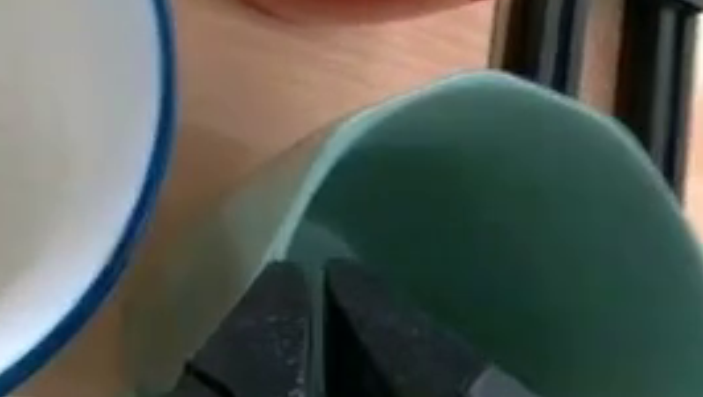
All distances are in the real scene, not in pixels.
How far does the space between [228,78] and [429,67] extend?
0.06 metres

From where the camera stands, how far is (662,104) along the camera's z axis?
338 millimetres

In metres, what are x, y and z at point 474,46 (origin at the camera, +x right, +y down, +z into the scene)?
(0.036, -0.046, 0.261)

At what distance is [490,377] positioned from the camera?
0.249ft

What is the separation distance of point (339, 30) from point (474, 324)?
0.09 metres

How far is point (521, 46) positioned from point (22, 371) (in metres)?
0.26

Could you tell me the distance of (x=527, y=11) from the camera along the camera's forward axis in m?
0.32

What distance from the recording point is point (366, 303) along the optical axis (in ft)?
0.30

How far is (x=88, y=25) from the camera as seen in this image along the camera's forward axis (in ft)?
0.35

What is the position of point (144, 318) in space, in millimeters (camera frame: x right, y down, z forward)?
(-57, 33, 231)

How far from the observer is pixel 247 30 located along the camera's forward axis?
0.732ft

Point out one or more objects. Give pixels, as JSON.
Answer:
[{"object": "pale green mug", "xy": [540, 284]}]

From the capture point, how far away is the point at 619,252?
17.7 cm

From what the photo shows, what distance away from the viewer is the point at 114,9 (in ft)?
0.34

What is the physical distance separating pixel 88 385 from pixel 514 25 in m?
0.20
